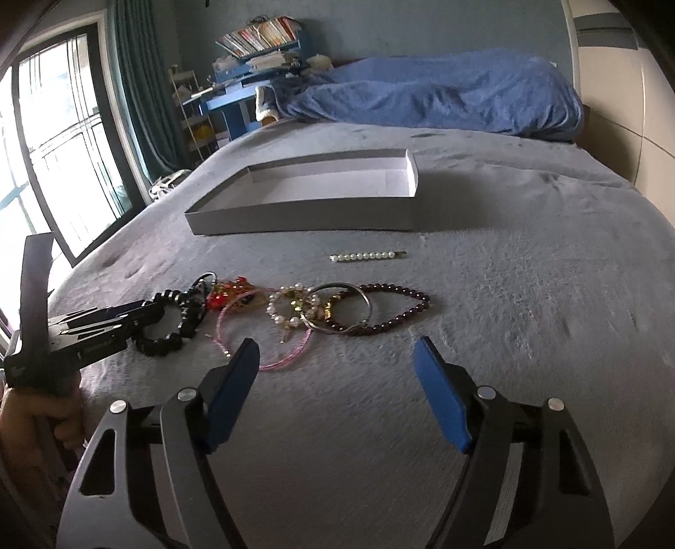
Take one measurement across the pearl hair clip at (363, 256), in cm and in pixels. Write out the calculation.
True size ≈ 6.9 cm
Edge pixels: (329, 259), (407, 254)
Size in the image = sqrt((407 - 329)^2 + (259 - 254)^2) = 78 px
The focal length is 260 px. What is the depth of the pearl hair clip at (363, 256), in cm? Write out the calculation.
Depth = focal length * true size / size in the image = 260 * 6.9 / 78 = 23.0 cm
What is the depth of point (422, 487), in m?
0.09
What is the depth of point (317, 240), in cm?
26.0
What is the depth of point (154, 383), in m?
0.15
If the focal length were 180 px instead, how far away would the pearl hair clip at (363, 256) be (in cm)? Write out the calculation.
Depth = focal length * true size / size in the image = 180 * 6.9 / 78 = 15.9 cm
